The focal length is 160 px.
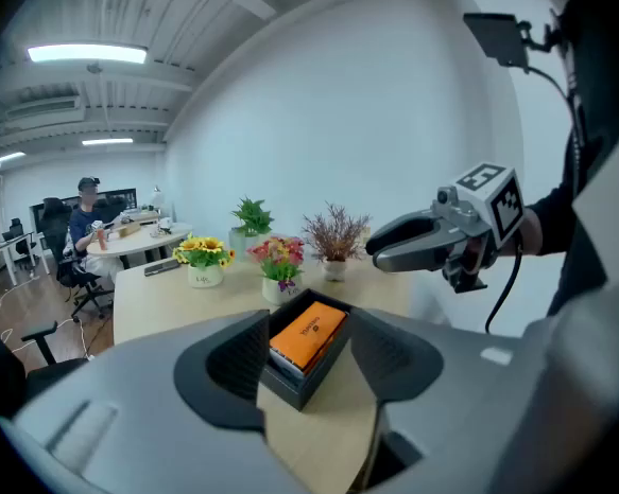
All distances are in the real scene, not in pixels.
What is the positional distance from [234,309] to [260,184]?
3.998ft

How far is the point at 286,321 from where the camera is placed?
0.322 metres

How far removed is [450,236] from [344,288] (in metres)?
0.430

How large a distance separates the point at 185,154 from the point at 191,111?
75.2 centimetres

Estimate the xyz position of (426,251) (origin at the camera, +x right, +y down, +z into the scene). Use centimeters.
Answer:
(11.5, 0.6, 13.8)

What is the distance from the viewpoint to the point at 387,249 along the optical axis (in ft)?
0.528

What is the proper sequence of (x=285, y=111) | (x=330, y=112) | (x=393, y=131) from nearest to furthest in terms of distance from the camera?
(x=393, y=131)
(x=330, y=112)
(x=285, y=111)

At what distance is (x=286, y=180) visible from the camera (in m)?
1.200

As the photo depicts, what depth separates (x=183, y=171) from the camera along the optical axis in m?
2.310

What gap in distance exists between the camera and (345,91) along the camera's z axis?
75.6 cm

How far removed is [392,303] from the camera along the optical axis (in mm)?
452

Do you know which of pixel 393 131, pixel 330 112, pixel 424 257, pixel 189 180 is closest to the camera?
pixel 424 257

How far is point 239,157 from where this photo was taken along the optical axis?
4.656ft

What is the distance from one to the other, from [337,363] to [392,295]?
30.5 cm

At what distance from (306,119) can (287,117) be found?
193 millimetres

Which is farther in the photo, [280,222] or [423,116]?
[280,222]

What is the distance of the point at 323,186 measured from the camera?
105.2 cm

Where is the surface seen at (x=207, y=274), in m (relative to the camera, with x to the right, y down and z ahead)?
(-0.344, 0.096, 0.492)

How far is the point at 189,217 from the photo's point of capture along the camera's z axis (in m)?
2.530

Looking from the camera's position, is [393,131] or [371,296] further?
[393,131]

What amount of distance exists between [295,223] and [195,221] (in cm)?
214.8

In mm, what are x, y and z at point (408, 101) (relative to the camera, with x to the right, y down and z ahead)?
(566, -820, 610)

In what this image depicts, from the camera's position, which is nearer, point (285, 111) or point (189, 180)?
point (285, 111)
